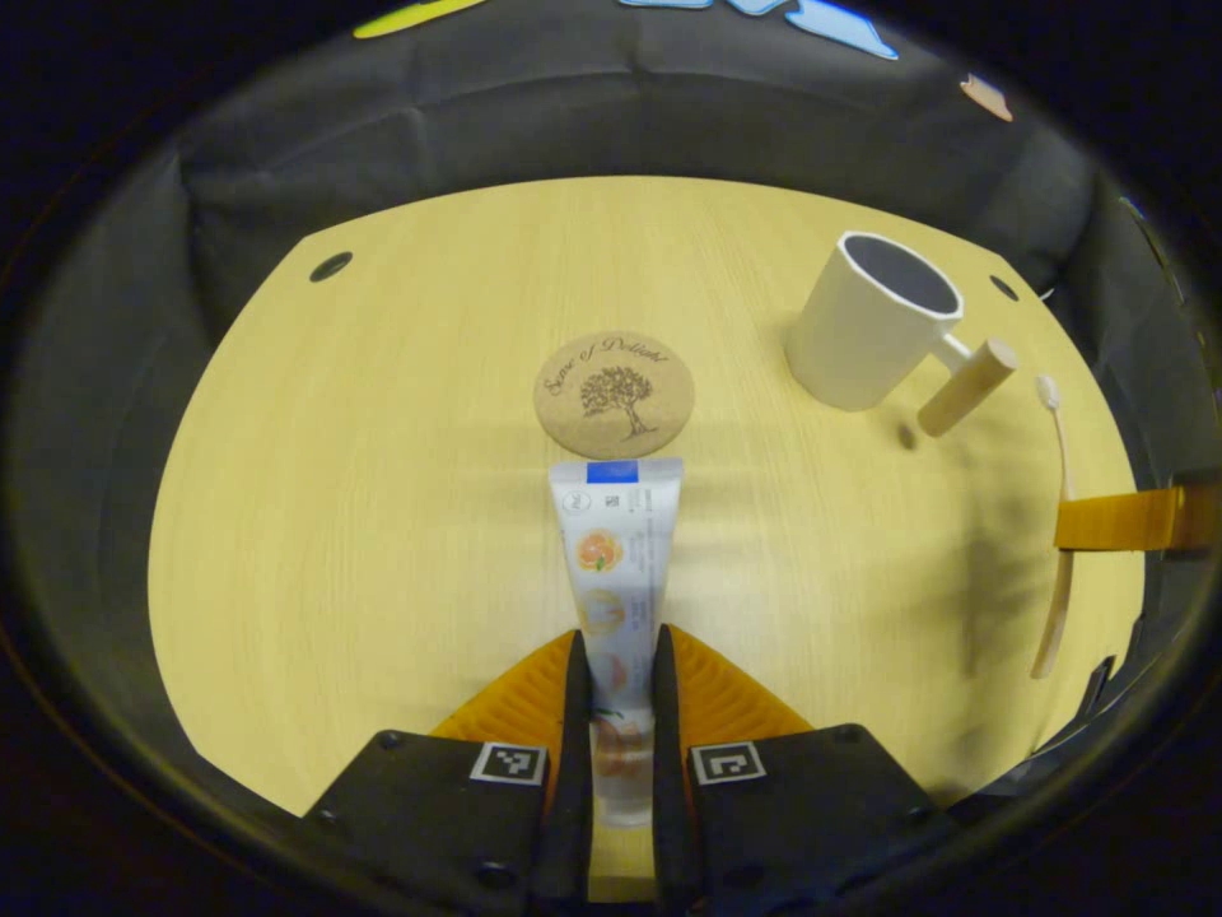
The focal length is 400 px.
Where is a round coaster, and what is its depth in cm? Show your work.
Pixel: (612, 392)
Endpoints: (533, 395), (693, 395)
Span in the image = 693 - 533 = 160 px
Real span ≈ 11.2 cm
Distance = focal length * real span / span in the image = 400 * 11.2 / 160 = 28.0 cm
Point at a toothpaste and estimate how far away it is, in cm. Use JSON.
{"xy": [624, 590], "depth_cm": 10.5}
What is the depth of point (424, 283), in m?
0.346
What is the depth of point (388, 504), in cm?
24.5
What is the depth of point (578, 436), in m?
0.262
